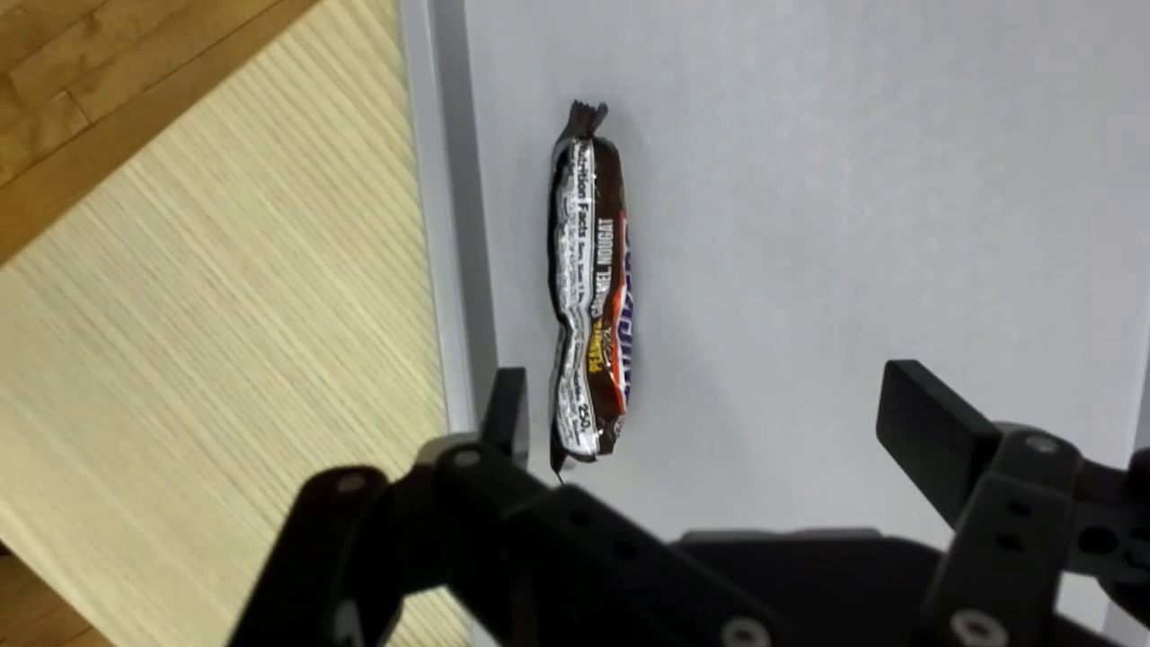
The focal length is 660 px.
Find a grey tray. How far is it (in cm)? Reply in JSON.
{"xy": [827, 198], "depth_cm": 25.2}
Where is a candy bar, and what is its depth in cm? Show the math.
Position in the image: (588, 296)
Edge pixels: (589, 104), (592, 461)
Size in pixels = √((592 - 589)² + (461 - 104)²) = 357 px
Real size ≈ 12.9 cm
Depth = focal length · real size / size in pixels = 660 · 12.9 / 357 = 23.8 cm
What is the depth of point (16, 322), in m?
0.261
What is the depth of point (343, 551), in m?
0.089
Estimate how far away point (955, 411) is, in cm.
12.8
